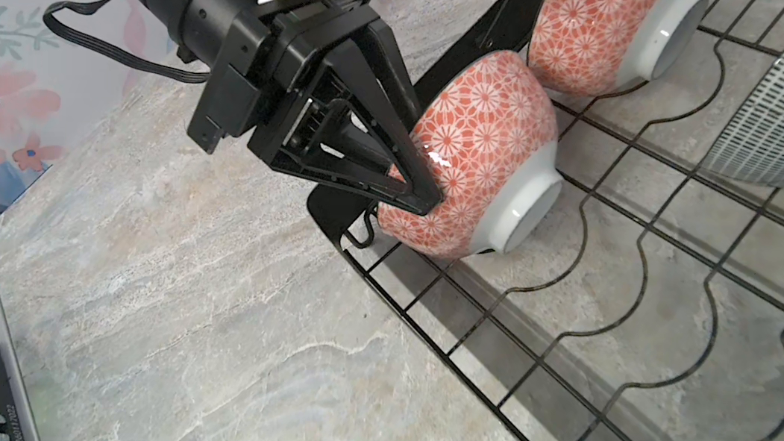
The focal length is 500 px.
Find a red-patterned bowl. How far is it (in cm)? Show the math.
Location: (486, 133)
Opposite edges: (425, 253), (538, 83)
Size in pixels = √((538 − 425)² + (253 − 83)²) = 204 px
Physical size ≈ 9.7 cm
Distance = focal length × physical size / size in pixels = 500 × 9.7 / 204 = 23.8 cm
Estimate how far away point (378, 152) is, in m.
0.25
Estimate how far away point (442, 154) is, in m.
0.23
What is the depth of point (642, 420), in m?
0.25
